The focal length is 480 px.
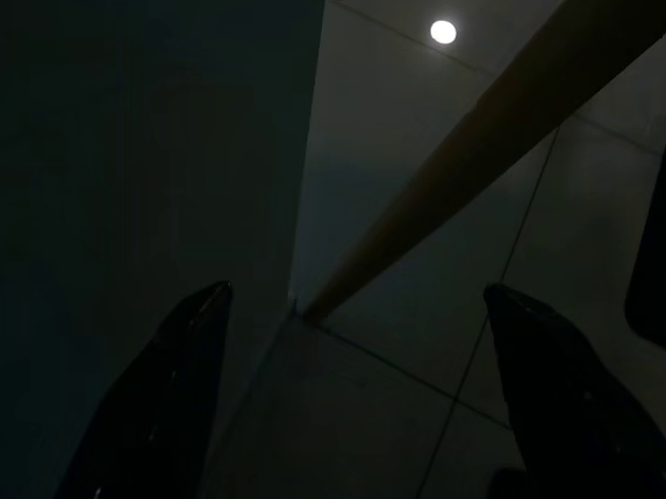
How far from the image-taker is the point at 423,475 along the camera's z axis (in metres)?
0.676

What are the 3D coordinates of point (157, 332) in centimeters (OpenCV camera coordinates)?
(-3.3, 1.6, 9.0)

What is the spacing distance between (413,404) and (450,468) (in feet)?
0.333

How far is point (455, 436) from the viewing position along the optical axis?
0.699 m

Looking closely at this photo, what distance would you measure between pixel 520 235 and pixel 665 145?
1.190 feet

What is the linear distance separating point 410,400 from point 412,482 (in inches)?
4.36

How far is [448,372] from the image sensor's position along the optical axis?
2.365 ft

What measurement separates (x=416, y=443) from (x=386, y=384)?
9.3cm

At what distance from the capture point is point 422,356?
723 millimetres

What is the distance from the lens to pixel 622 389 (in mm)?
77

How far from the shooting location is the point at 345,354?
715 millimetres

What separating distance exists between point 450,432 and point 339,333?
0.713 feet

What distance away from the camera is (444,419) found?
2.314 feet

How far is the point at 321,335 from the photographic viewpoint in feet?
2.360

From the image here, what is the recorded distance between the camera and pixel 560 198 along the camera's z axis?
84.4 centimetres

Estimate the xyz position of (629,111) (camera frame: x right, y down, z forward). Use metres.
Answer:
(0.576, -0.269, 0.910)

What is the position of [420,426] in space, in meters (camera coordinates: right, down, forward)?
(0.128, 0.260, 0.699)
